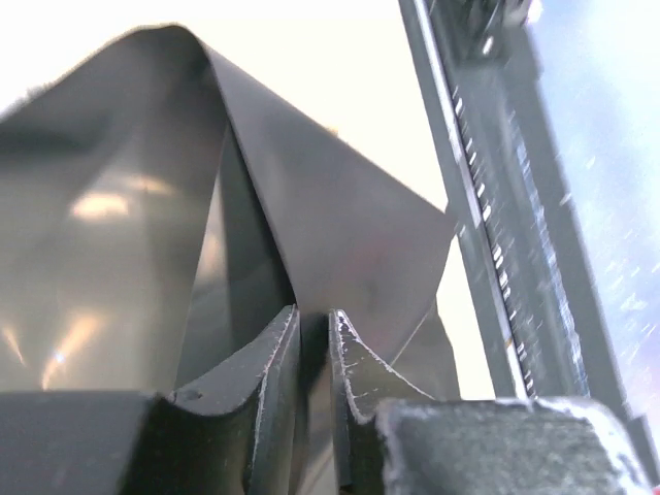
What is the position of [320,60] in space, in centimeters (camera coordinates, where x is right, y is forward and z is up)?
(-1.5, 37.3, 17.8)

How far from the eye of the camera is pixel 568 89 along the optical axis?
18.25 inches

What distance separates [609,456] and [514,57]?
1.662ft

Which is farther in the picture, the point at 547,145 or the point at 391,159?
the point at 547,145

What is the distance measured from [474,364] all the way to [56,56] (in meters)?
0.426

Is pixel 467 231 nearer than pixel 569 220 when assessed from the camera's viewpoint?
Yes

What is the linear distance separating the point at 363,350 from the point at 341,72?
33.7 centimetres

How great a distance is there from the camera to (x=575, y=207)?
1.421 feet

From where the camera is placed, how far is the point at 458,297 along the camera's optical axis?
373 millimetres

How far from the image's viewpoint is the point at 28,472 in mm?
30

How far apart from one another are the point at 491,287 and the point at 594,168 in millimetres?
204

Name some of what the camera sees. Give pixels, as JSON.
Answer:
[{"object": "black paper", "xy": [124, 206]}]

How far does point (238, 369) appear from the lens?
3.47 inches

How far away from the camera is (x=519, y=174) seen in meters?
0.417

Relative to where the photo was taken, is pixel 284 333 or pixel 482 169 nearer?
pixel 284 333

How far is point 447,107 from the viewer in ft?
1.347

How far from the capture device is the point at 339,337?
11.1 centimetres

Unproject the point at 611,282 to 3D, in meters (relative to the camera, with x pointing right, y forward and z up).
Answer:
(0.297, 0.430, -0.034)
